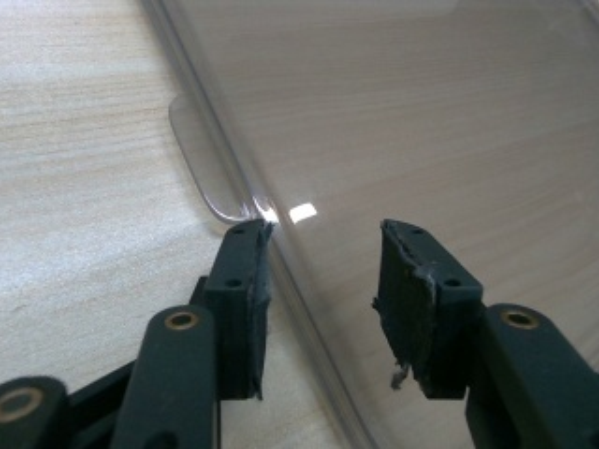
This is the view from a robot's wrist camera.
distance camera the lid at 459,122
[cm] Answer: 17.7 cm
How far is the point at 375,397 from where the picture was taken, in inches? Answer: 3.8 in
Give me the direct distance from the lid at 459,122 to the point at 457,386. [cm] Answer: 13.6 cm
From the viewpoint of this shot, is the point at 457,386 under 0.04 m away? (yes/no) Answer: No
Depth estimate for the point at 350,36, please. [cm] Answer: 17.2 cm
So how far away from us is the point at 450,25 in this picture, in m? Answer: 0.209 m
